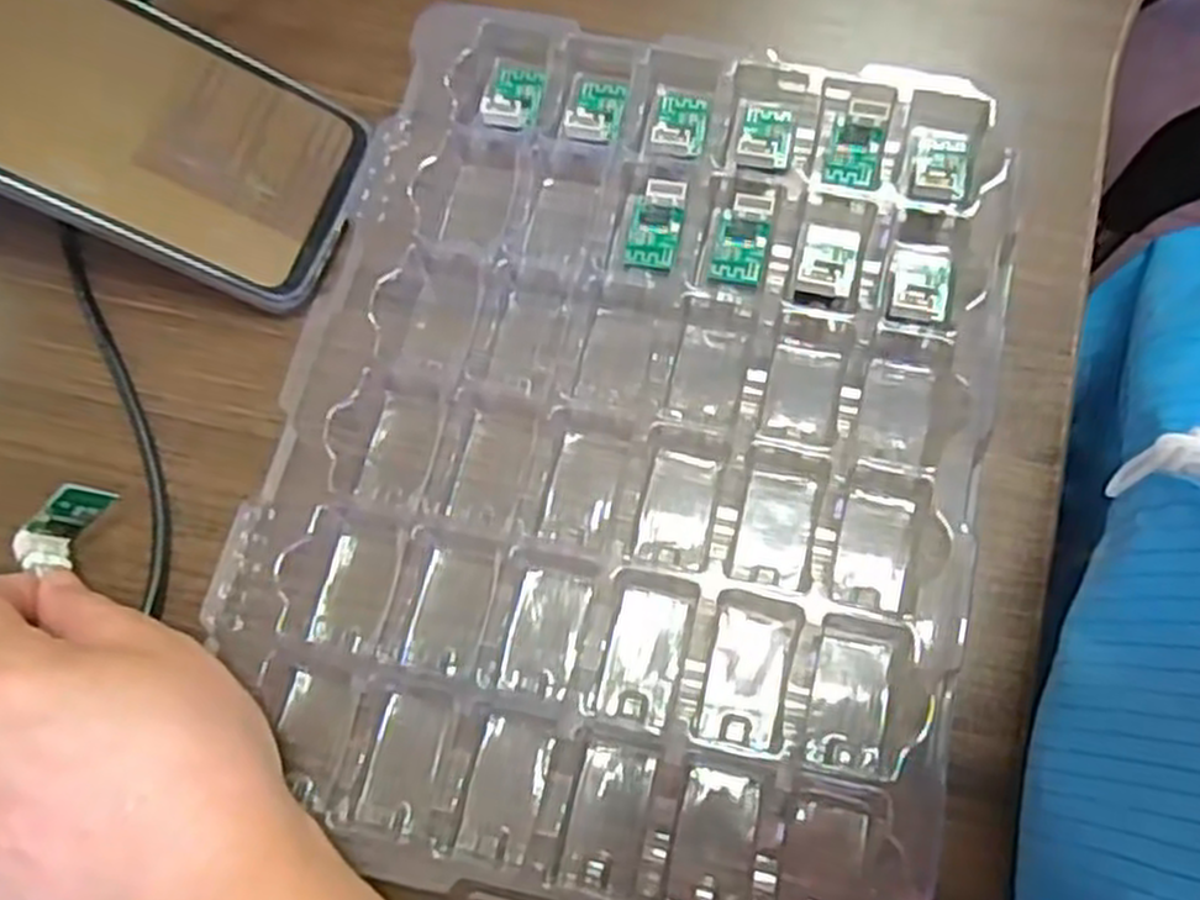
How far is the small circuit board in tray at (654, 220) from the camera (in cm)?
32.1
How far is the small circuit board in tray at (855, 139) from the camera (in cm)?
32.9
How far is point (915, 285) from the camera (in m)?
0.306
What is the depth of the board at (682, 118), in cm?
33.4
